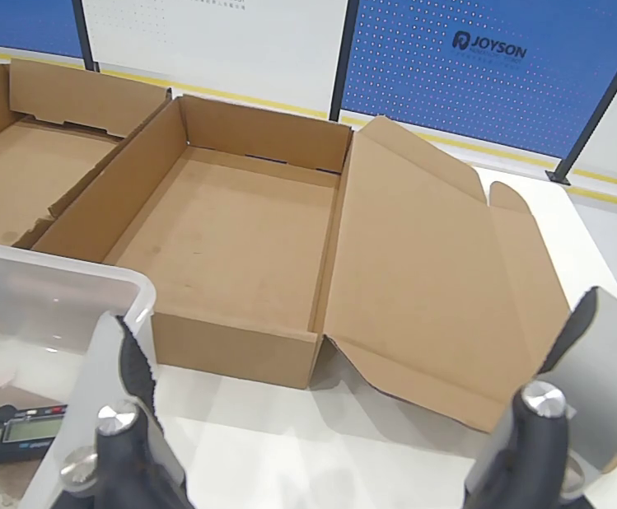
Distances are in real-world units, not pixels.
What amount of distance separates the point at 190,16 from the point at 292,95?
0.68 meters

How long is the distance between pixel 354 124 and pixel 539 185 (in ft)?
6.72

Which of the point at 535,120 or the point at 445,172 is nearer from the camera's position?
the point at 445,172

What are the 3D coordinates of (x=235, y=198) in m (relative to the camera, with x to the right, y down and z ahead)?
(-0.082, -0.063, 0.461)

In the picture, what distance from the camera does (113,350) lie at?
3.76 inches

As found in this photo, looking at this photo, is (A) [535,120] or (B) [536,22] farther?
(A) [535,120]

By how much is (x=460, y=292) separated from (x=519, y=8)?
222.7 centimetres

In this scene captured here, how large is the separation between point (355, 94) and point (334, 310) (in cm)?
234.7

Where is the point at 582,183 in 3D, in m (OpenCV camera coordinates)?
(1.683, -0.445, 2.337)

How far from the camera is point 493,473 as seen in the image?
7.0 cm

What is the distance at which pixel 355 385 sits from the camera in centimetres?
30.2

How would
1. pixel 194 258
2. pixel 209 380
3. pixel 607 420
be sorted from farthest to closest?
1. pixel 194 258
2. pixel 209 380
3. pixel 607 420

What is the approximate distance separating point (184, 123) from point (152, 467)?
0.50 metres

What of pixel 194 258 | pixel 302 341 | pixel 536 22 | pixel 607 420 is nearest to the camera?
pixel 607 420

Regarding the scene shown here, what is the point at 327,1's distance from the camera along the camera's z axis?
2.11 metres

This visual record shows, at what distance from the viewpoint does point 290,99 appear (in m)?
2.48

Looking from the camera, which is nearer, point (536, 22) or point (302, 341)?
point (302, 341)

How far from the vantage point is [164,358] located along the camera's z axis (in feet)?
0.96

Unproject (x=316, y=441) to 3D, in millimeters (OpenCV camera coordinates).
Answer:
(6, 131, 267)

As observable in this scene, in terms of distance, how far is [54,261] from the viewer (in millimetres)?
241

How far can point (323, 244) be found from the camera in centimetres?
41.9

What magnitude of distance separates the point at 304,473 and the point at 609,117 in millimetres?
2746

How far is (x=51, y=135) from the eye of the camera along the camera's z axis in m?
0.51
